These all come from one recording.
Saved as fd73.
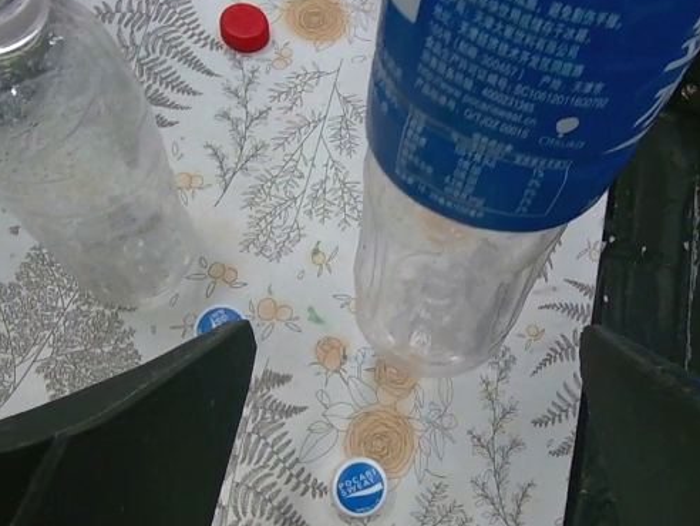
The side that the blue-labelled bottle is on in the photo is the right.
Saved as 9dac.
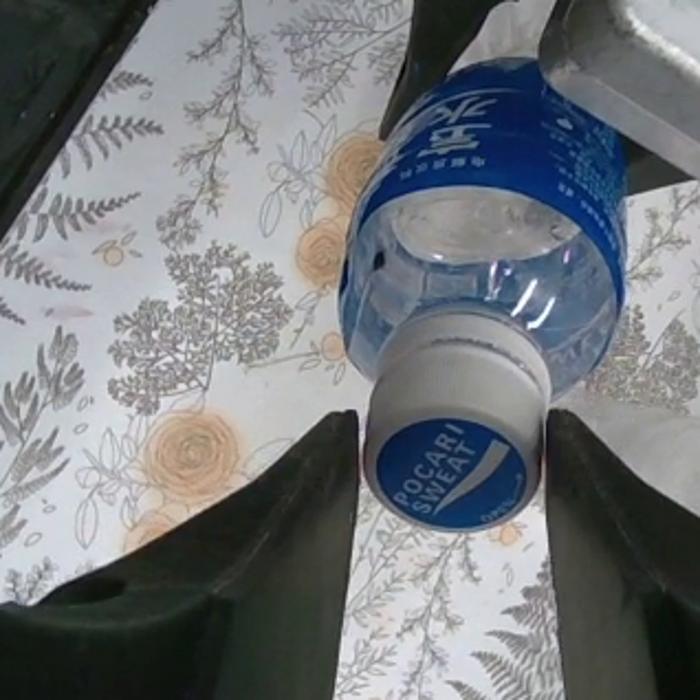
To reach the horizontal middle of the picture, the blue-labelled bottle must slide left.
